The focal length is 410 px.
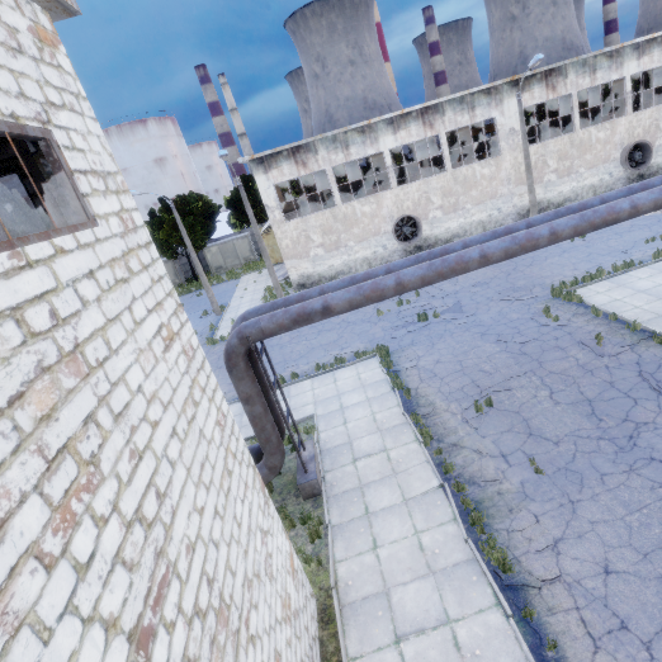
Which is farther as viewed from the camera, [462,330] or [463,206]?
[463,206]

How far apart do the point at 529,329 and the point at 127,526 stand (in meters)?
15.9

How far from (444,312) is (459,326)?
188 centimetres

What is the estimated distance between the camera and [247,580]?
582 centimetres

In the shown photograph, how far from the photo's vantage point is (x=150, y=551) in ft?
12.6

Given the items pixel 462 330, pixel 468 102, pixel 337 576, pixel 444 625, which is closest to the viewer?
pixel 444 625

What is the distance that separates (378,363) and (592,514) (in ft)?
31.9

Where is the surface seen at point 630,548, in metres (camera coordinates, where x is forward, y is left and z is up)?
(7.87, -5.81, -4.17)

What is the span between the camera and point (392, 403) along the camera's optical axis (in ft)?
47.5

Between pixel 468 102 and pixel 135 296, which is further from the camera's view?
pixel 468 102

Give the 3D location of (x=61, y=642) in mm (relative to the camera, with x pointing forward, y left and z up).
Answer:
(2704, 1639, -1890)

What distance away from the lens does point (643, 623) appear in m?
6.83

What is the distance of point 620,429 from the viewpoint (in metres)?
10.4

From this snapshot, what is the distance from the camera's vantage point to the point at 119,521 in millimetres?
3562

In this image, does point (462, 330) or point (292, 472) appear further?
point (462, 330)

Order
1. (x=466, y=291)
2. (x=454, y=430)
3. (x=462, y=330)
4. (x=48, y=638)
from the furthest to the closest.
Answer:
(x=466, y=291), (x=462, y=330), (x=454, y=430), (x=48, y=638)

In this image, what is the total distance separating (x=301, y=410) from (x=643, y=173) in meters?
31.9

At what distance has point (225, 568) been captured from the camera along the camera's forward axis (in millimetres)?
5232

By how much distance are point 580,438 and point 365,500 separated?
5.85 metres

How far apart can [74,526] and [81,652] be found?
75 centimetres

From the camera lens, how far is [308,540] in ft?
34.4

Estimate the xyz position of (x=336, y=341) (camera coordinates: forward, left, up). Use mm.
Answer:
(20700, -333, -475)

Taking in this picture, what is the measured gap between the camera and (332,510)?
11094 millimetres
